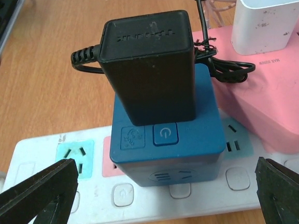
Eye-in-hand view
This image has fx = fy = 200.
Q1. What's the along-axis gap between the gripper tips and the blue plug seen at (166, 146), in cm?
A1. Roughly 1.0 centimetres ahead of the tips.

